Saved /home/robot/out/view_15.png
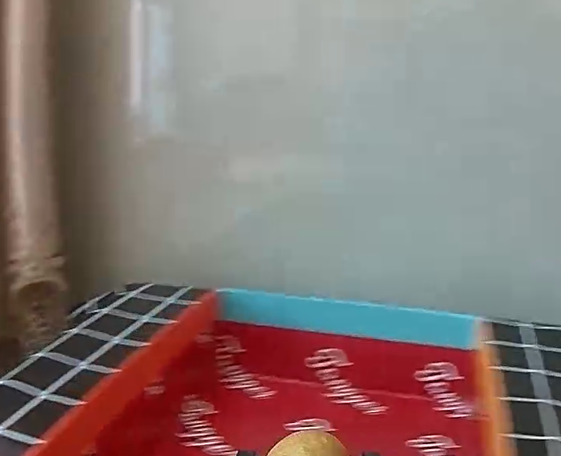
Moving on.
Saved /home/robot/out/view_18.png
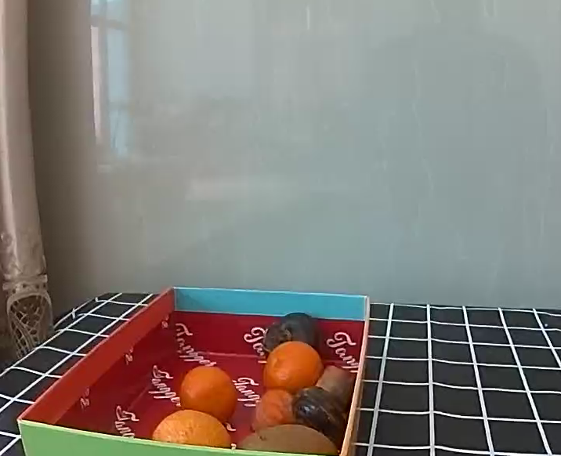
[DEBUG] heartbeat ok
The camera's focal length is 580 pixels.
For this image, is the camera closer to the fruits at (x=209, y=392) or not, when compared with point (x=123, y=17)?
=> yep
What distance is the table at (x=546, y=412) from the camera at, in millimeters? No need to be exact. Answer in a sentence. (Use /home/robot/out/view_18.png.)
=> In camera coordinates, the table at (x=546, y=412) has a depth of 383 millimeters.
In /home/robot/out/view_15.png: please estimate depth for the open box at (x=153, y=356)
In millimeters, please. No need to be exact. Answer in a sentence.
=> The scene depth at the open box at (x=153, y=356) is 290 millimeters.
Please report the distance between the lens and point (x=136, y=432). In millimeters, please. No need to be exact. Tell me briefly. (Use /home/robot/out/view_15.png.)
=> The picture puts point (x=136, y=432) at a depth of 267 millimeters.
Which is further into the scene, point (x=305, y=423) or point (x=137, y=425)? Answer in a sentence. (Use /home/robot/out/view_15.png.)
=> Of point (x=305, y=423) and point (x=137, y=425), the one sitting further away is point (x=305, y=423).
